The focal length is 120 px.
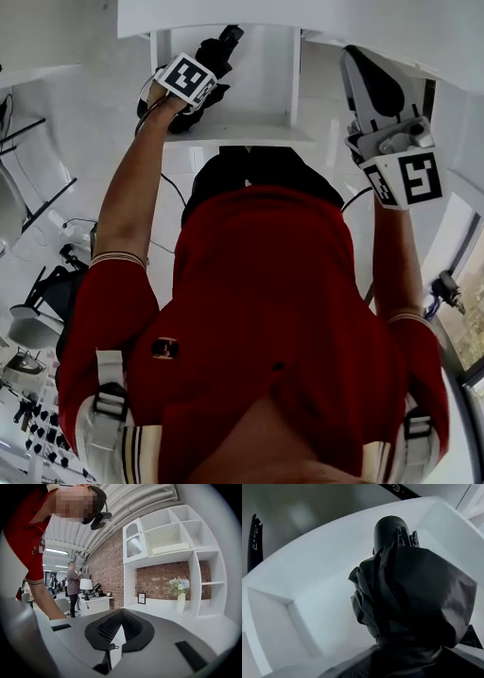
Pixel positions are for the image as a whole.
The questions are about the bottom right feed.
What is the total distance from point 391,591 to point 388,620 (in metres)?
0.024

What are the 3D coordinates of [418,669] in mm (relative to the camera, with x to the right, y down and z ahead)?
(38, 71, 71)

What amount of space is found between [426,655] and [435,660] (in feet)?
0.034

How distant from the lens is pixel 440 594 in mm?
64

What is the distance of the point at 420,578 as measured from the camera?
72 mm

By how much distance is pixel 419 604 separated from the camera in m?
0.069

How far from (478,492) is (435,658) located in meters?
0.293

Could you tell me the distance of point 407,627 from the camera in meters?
0.077

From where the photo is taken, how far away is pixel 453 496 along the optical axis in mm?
157

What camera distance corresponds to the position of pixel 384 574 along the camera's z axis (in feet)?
0.282

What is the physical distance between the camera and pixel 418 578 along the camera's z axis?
0.072 meters

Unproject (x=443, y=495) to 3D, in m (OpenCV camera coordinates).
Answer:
(0.141, -0.179, 0.171)

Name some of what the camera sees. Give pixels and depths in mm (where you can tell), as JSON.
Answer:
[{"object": "folded black umbrella", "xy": [412, 598], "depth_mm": 72}, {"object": "open white drawer", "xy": [278, 616]}]

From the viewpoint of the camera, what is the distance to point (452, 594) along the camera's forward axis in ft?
0.208

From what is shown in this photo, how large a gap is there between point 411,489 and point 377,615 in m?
0.285
